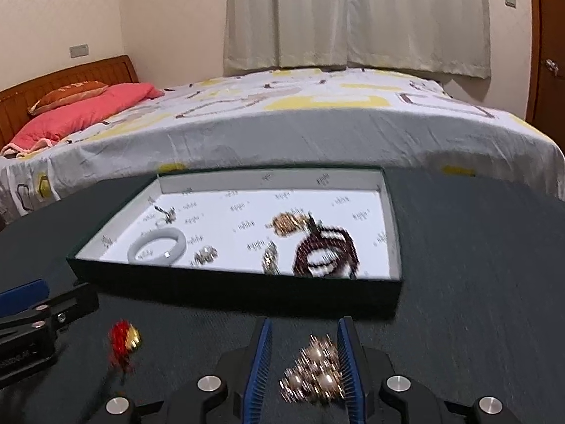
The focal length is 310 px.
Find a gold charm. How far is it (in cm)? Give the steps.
Location: (286, 223)
Edge pixels: (273, 228), (309, 216)
Span in pixels = √((309 - 273)² + (228 - 216)²) = 38 px
Actual span ≈ 4.2 cm
Depth = focal length × actual span / span in pixels = 310 × 4.2 / 38 = 34.3 cm
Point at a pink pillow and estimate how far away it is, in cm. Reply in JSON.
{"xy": [56, 124], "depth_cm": 87.7}
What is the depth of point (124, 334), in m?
0.21
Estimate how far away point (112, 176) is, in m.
0.63
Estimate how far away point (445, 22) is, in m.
1.27
